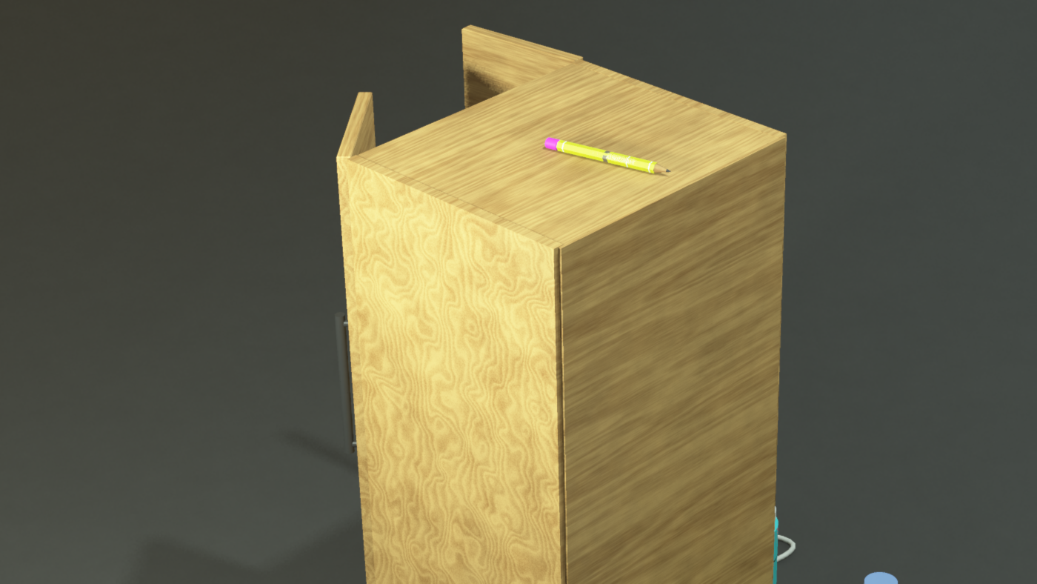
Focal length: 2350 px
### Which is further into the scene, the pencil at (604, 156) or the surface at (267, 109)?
Out of the pencil at (604, 156) and the surface at (267, 109), the one further from the camera is the surface at (267, 109).

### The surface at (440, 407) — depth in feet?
Judging by eye, the surface at (440, 407) is 7.4 ft from the camera.

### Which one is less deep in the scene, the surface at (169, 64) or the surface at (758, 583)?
When the surface at (169, 64) and the surface at (758, 583) are compared by distance to the camera, the closer is the surface at (758, 583).

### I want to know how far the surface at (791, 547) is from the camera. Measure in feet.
The distance from the camera to the surface at (791, 547) comes out to 9.1 ft.

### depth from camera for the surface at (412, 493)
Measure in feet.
From where the picture was taken, the surface at (412, 493) is about 7.7 ft away.

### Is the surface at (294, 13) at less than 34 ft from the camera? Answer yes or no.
yes

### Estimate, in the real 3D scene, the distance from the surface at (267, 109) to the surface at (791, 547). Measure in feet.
The vector from the surface at (267, 109) to the surface at (791, 547) has a length of 4.9 ft.

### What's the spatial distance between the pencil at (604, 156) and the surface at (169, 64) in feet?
Taking depth into account, the pencil at (604, 156) and the surface at (169, 64) are 6.7 ft apart.

